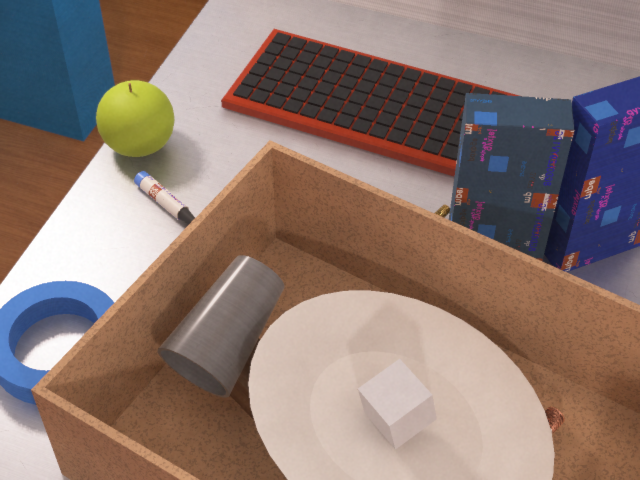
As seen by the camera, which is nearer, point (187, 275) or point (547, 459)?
point (547, 459)

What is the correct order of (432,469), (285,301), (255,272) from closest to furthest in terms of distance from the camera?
(432,469)
(255,272)
(285,301)

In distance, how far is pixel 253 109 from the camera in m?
1.10

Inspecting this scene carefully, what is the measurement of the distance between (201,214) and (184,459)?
0.640 ft

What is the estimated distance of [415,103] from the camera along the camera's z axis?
1105 mm

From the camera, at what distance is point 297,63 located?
1.15 m

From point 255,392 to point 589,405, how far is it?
0.960 feet

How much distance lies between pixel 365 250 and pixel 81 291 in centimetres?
25.0

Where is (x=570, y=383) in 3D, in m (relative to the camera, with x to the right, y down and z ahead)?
(0.209, 0.120, 0.896)

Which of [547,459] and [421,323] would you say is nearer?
[547,459]

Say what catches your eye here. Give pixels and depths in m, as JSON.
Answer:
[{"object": "plate", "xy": [357, 346], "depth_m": 0.850}, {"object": "cup", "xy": [224, 326], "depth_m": 0.814}]

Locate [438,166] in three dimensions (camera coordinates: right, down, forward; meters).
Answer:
(0.117, -0.072, 1.055)

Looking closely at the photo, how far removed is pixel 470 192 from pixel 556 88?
11.88 inches

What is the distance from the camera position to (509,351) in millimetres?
917

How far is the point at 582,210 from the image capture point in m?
0.91

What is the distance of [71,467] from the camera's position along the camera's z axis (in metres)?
0.82

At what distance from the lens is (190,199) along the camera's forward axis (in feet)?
3.41

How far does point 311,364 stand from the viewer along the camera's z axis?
0.82m
